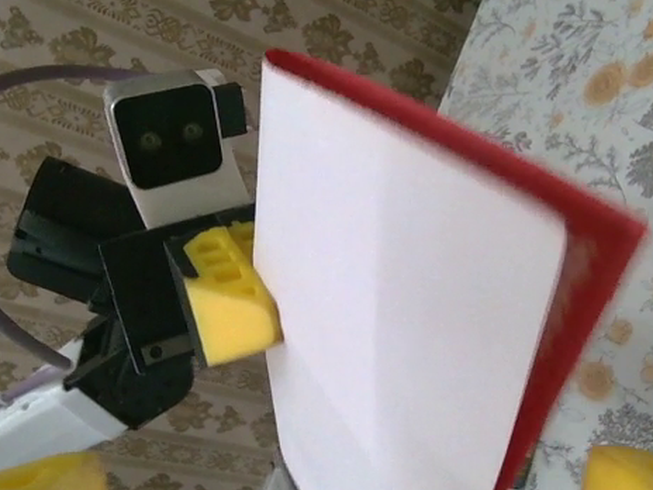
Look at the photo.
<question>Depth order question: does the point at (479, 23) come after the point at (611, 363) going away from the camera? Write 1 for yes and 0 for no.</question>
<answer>1</answer>
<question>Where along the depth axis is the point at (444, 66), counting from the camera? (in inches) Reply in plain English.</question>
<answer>The point at (444, 66) has a depth from the camera of 31.6 inches.</answer>
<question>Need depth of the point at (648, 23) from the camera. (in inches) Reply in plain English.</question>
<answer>Along the camera's viewing axis, the point at (648, 23) is 17.8 inches out.</answer>
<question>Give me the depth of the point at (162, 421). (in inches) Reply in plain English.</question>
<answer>In this image, the depth of the point at (162, 421) is roughly 31.6 inches.</answer>
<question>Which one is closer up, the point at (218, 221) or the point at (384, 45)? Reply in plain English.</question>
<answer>Between the point at (218, 221) and the point at (384, 45), the one that comes first in depth is the point at (218, 221).</answer>
